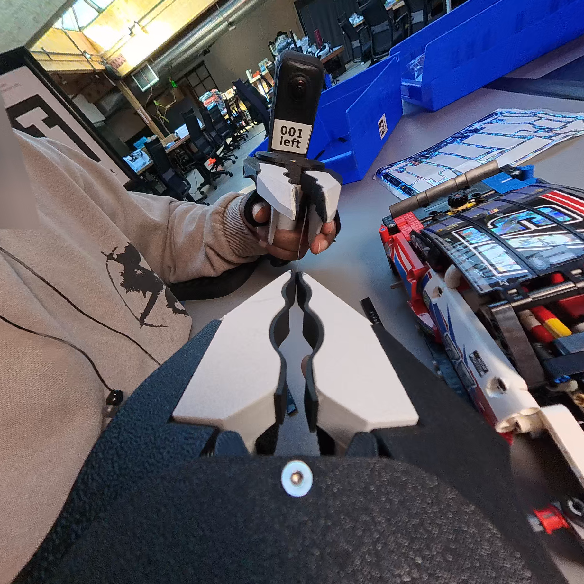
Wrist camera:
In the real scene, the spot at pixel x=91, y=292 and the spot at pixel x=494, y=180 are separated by 38.7 centimetres, point to point.
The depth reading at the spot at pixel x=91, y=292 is 27.6 centimetres.
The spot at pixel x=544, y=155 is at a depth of 26.4 centimetres.
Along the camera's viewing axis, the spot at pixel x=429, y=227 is 18.2 centimetres out.
